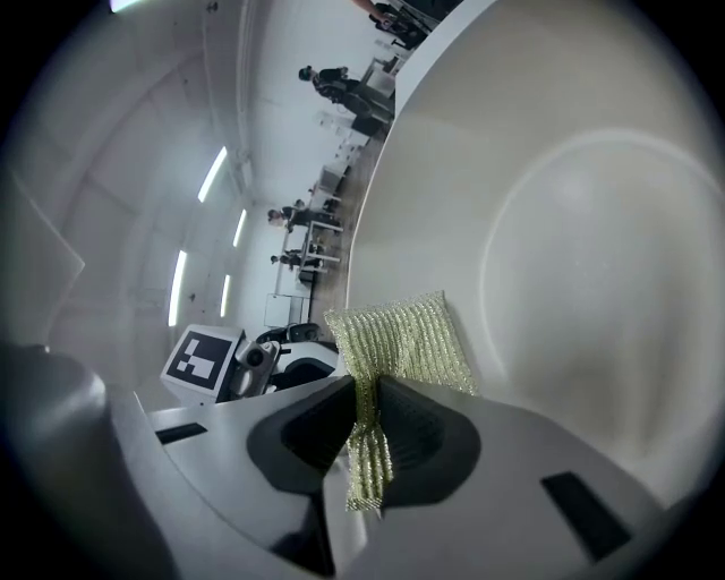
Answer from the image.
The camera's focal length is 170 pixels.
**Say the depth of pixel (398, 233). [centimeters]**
14.7 cm

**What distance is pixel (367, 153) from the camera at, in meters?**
2.839 m

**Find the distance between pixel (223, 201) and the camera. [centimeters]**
337.7 cm

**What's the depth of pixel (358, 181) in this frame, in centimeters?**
303.8 cm

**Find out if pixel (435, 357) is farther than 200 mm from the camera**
no

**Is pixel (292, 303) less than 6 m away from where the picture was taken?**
yes

